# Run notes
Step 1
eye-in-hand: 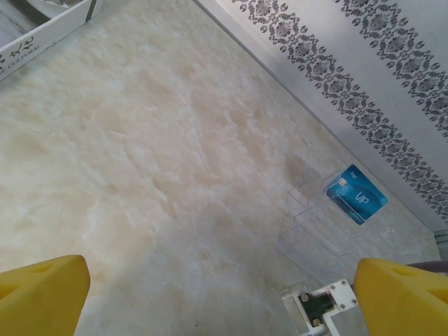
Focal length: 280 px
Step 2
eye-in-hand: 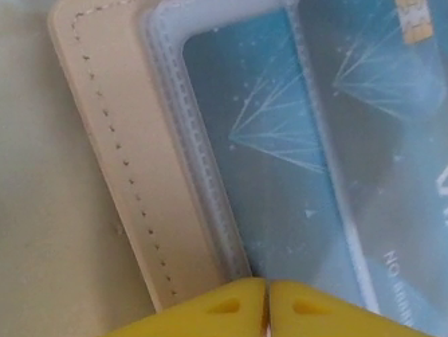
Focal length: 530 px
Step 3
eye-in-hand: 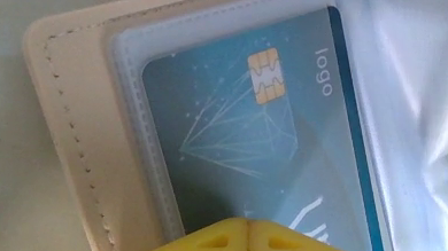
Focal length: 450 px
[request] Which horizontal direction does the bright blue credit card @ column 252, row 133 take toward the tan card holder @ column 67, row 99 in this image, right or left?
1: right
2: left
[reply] 2
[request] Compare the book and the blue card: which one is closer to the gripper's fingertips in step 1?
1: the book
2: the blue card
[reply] 1
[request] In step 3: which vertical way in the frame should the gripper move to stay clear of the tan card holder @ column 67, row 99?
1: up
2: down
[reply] 2
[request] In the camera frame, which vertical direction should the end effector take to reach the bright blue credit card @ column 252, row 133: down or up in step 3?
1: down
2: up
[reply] 2
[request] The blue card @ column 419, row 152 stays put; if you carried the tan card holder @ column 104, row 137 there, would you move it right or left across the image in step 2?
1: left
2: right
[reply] 2
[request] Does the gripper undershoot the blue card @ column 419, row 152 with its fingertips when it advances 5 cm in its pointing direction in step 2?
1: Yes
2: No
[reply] 2
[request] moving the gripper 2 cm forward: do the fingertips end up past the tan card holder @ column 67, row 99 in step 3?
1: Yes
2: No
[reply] 1
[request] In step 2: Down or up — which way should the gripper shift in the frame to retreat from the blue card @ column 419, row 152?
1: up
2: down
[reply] 2
